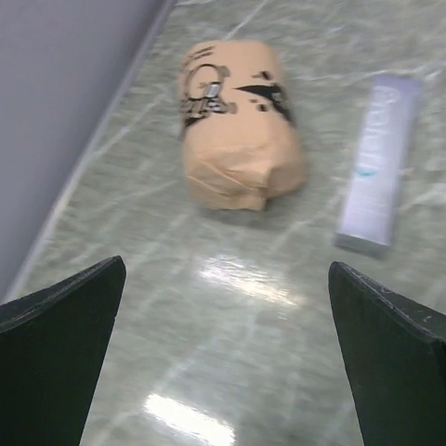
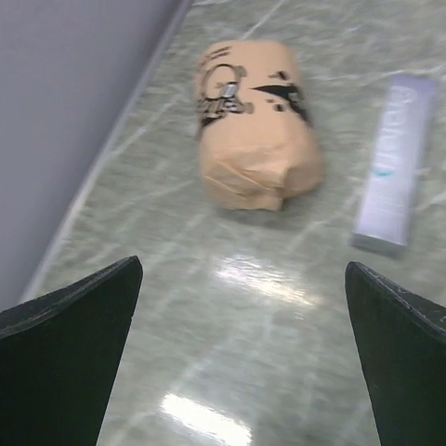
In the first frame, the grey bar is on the right.
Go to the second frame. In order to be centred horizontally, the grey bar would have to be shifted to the left.
